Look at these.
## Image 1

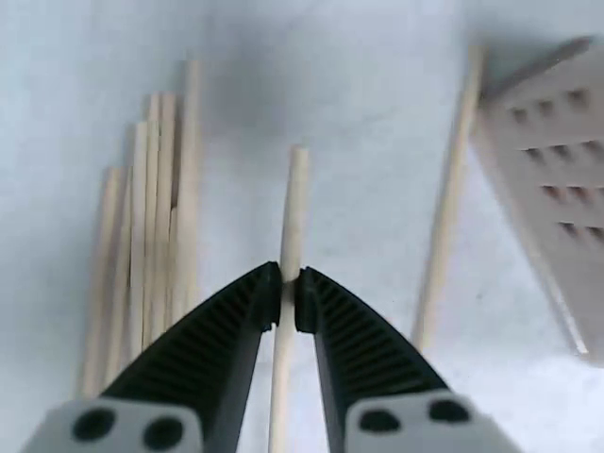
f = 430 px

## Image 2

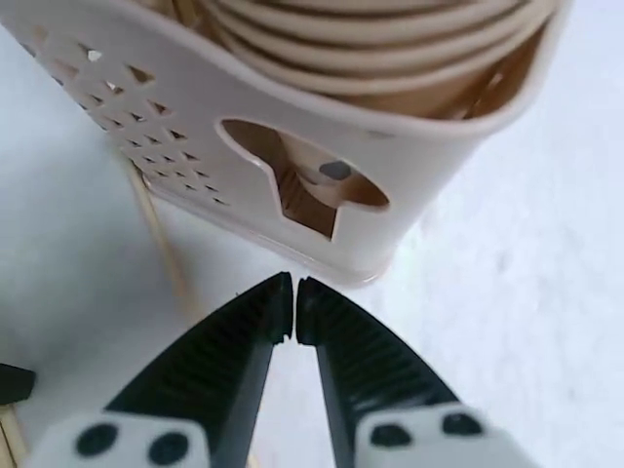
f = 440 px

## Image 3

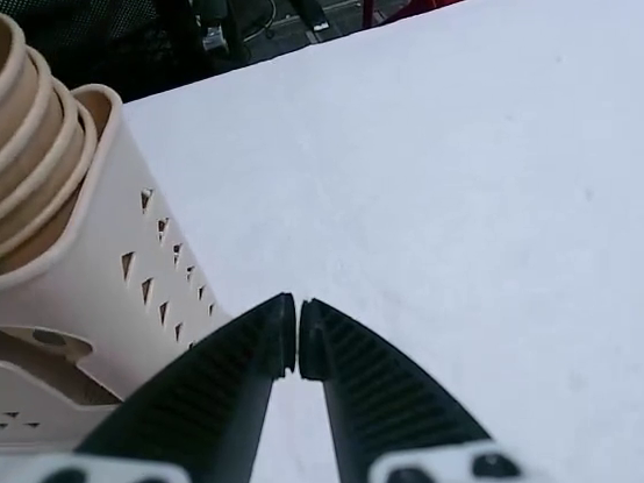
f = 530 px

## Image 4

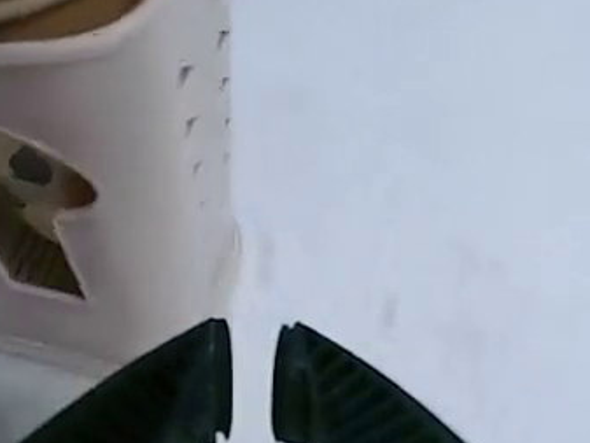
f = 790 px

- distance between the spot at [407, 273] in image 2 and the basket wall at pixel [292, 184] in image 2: 3.7 inches.
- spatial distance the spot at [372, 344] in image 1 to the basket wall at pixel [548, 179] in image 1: 4.0 inches.
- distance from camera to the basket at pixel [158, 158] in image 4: 6.3 inches.
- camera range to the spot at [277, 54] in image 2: 3.0 inches.
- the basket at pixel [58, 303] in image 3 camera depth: 5.9 inches.
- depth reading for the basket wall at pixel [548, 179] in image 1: 6.1 inches.
